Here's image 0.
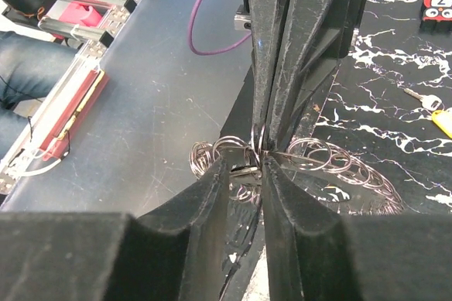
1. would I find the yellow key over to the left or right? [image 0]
right
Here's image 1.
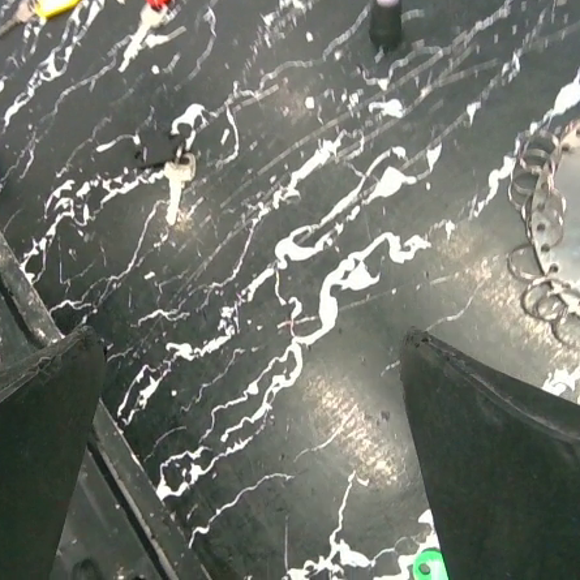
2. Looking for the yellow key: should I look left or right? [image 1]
left
